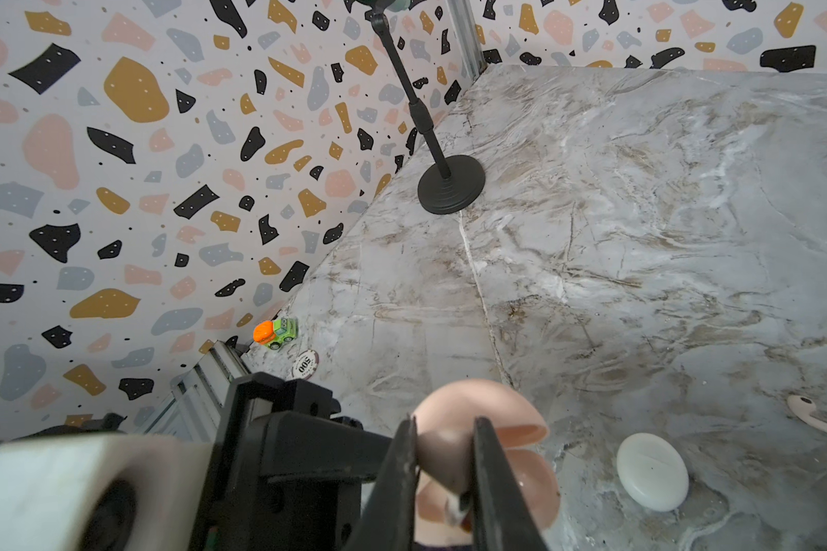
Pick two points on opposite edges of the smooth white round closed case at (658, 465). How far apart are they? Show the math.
Real span ≈ 5.0 cm
Opposite edges: (629, 495), (675, 449)
Span in the image = sqrt((675 - 629)^2 + (495 - 449)^2) = 65 px
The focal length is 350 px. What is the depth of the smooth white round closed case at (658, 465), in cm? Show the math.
Distance = focal length * real span / span in the image = 350 * 5.0 / 65 = 26.9 cm
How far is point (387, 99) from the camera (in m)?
0.67
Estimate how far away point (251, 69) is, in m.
0.50
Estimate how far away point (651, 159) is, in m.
0.47
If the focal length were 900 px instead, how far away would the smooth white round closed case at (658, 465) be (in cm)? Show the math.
Distance = focal length * real span / span in the image = 900 * 5.0 / 65 = 69.2 cm
